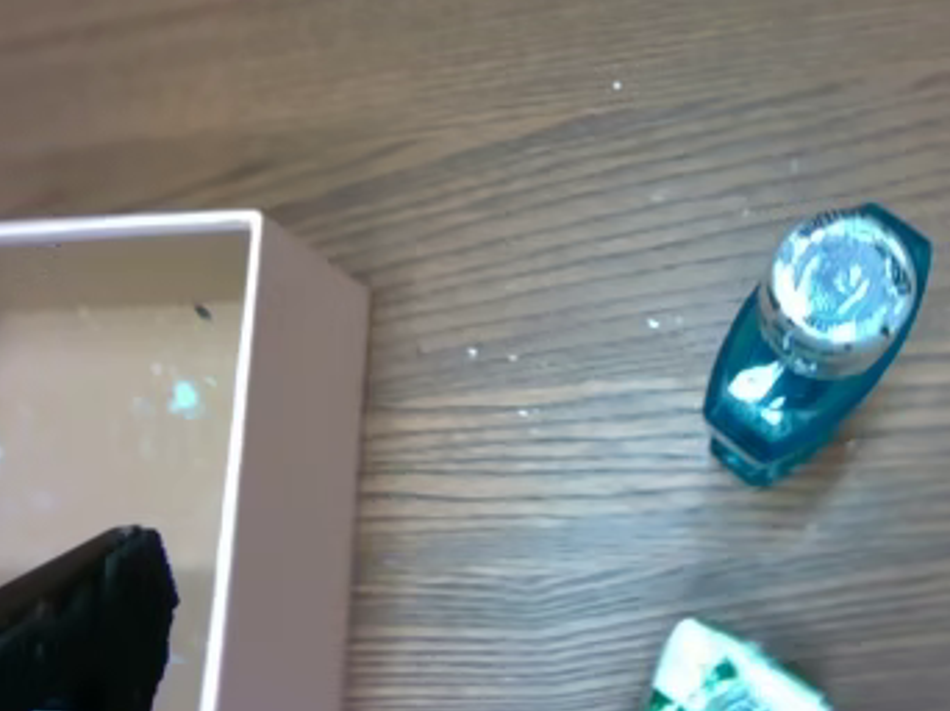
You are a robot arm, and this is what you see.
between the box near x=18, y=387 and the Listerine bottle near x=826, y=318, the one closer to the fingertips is the Listerine bottle.
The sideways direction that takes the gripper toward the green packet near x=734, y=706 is right.
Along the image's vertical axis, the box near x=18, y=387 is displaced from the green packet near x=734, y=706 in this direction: up.
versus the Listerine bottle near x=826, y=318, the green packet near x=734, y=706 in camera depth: farther
